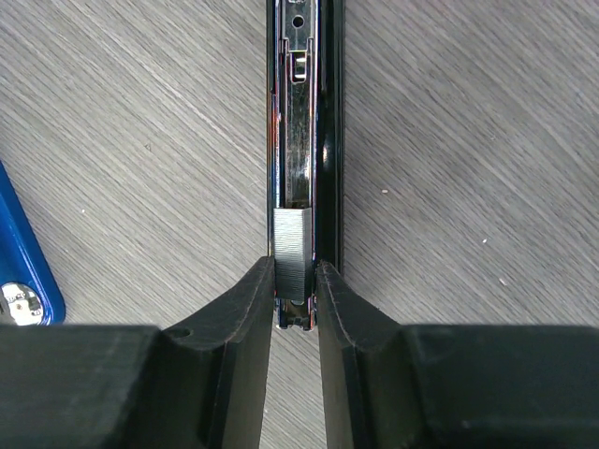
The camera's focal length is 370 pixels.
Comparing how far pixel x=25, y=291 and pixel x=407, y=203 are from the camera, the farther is pixel x=25, y=291.
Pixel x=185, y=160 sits 17.7 centimetres from the camera.
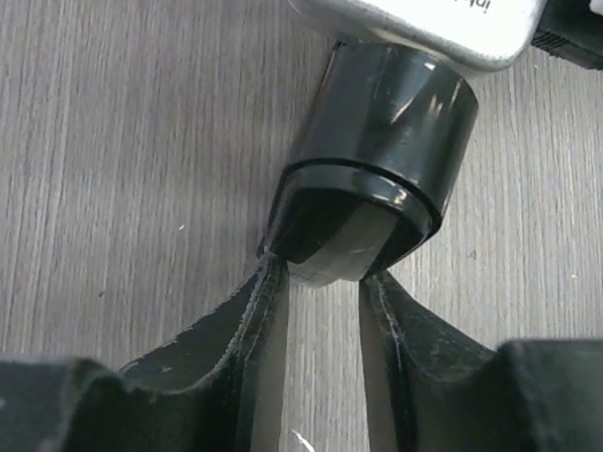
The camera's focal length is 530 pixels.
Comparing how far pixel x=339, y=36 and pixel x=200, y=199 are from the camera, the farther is pixel x=200, y=199.
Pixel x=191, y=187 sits 23.6 centimetres from the camera.
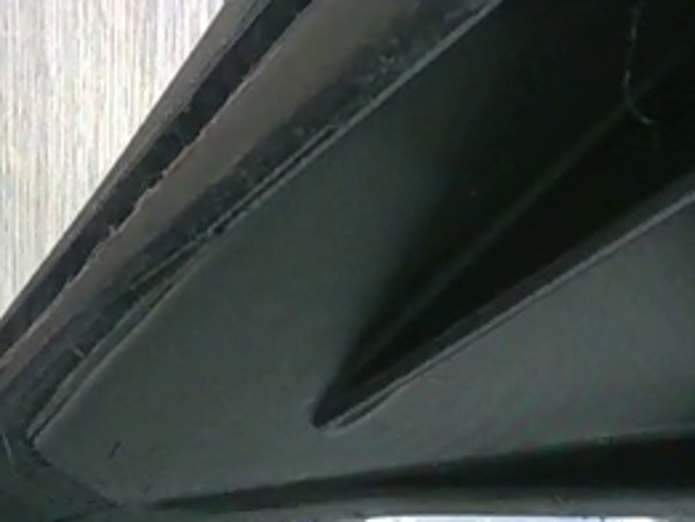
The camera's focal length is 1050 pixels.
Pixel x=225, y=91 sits 10.0 centimetres from the camera.
